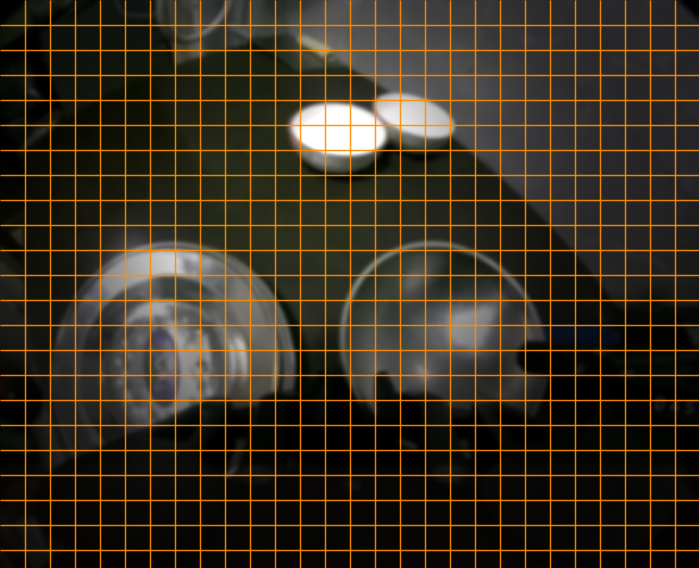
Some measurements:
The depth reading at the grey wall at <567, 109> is 0.213 metres.
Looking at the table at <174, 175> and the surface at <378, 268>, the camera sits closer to the surface at <378, 268>.
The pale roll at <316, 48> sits 0.385 metres from the camera.
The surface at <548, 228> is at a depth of 0.295 metres.
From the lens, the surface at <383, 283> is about 0.185 metres away.
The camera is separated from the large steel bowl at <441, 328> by 0.195 metres.
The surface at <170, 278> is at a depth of 0.192 metres.
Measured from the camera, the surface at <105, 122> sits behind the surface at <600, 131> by 0.090 metres.
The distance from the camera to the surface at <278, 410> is 0.087 metres.
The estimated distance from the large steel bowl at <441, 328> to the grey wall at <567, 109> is 0.243 metres.
